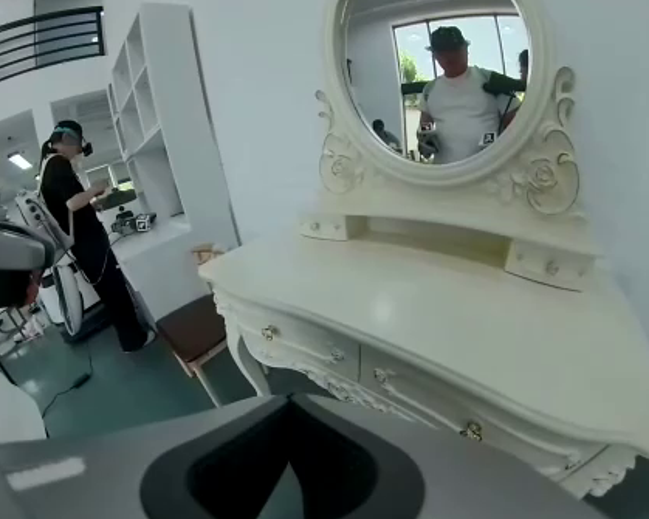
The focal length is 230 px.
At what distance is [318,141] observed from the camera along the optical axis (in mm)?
716

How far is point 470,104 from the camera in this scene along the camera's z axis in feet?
1.538

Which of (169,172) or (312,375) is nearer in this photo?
(312,375)

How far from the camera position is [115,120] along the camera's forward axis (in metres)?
1.180

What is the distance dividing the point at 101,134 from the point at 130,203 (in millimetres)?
1389

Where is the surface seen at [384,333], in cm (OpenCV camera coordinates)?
(8.7, 10.3, 31.7)

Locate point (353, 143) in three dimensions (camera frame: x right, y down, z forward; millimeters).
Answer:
(86, -324, 631)

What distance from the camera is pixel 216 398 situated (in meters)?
0.857

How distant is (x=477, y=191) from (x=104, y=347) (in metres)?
2.393

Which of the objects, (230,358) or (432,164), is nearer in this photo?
(432,164)

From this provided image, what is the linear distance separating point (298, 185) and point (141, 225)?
42.40 inches

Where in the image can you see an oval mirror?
(436, 51)

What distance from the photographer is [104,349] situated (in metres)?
1.277

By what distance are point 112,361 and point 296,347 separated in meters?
1.701

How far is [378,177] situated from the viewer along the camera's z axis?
0.639m

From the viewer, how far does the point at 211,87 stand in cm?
92.1

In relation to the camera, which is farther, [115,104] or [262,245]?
[115,104]

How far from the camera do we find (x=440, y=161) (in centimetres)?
54.7

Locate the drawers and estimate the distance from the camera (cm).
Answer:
(304, 346), 45.7 cm
